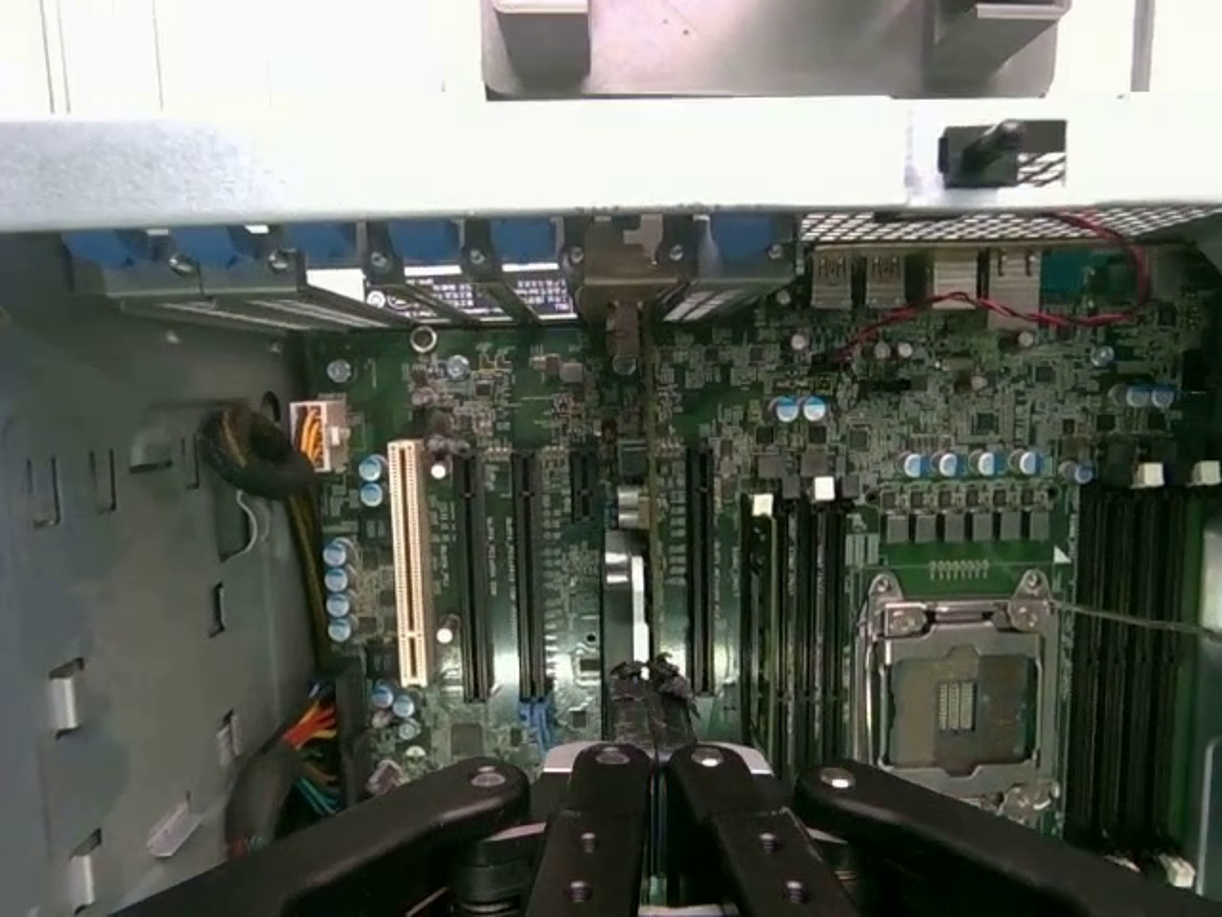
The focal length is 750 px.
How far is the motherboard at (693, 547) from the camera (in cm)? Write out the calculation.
Physical size ≈ 29.4 cm
Endpoints: (324, 556), (1147, 538)
Size in the image = √((1147 − 324)² + (556 − 538)²) = 823 px
Distance from the camera = focal length × physical size ÷ size in the image = 750 × 29.4 ÷ 823 = 26.8 cm
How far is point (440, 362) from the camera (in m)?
0.263
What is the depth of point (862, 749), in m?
0.277
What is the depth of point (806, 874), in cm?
7.7
